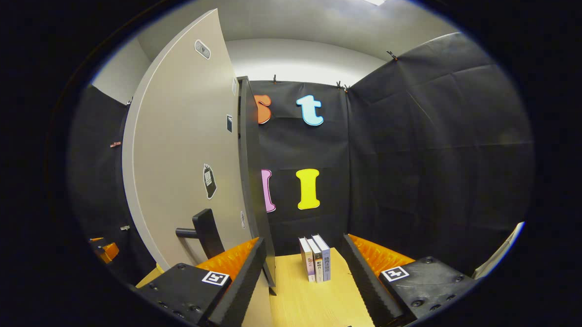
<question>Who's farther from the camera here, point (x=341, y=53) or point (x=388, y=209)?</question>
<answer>point (x=341, y=53)</answer>
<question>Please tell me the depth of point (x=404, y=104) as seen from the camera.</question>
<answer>about 22.6 inches</answer>
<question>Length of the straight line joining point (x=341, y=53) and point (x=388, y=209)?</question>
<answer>about 71.6 inches</answer>
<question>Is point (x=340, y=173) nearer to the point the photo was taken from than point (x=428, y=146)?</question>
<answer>no</answer>
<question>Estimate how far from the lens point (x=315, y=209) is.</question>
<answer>about 40.5 inches</answer>
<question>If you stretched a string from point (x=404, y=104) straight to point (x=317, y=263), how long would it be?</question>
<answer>about 36.0 inches</answer>
